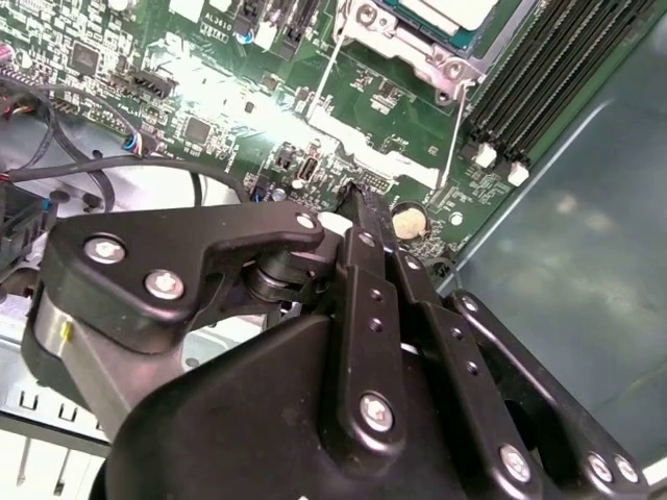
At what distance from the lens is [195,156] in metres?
0.221

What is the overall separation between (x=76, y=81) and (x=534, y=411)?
236 mm

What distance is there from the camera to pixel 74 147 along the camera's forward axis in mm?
214

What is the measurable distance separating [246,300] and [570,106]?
186 mm

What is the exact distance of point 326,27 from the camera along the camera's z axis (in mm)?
186

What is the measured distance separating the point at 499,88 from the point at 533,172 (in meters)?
0.050

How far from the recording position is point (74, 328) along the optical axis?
0.234 feet

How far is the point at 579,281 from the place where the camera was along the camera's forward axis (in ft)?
0.543

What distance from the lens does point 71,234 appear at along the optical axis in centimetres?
7.2

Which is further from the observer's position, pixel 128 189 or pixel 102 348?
pixel 128 189

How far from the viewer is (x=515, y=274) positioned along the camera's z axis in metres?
0.202

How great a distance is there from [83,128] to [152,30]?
0.243 ft

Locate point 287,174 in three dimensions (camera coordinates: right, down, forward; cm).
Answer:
(-2.5, -3.9, 22.6)

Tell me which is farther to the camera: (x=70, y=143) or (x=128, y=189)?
(x=128, y=189)

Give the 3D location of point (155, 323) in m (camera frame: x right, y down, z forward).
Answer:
(-0.029, 0.013, 0.068)

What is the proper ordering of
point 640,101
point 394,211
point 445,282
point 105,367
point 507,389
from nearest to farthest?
point 105,367 → point 507,389 → point 640,101 → point 394,211 → point 445,282

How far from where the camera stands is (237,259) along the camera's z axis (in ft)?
0.322

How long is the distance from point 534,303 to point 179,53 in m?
0.200

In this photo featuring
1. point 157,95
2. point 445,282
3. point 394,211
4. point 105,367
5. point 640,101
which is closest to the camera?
point 105,367

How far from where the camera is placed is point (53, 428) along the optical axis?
8.50 inches

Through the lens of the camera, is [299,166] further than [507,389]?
Yes

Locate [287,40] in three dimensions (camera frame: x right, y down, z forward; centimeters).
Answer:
(-1.9, -8.7, 17.3)

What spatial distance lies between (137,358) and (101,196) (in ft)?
0.711
